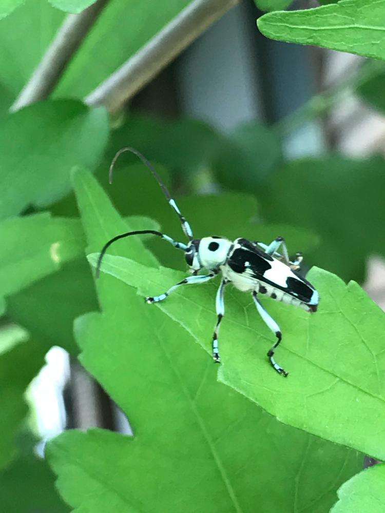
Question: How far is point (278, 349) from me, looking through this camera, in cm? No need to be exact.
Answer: 7

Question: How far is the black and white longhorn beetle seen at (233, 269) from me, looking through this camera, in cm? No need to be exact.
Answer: 9

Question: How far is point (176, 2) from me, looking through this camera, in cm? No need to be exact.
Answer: 10

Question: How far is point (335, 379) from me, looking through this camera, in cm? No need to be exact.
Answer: 7

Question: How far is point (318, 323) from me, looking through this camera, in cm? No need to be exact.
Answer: 7

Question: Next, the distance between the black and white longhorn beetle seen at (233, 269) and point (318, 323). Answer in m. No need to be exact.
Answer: 0.02

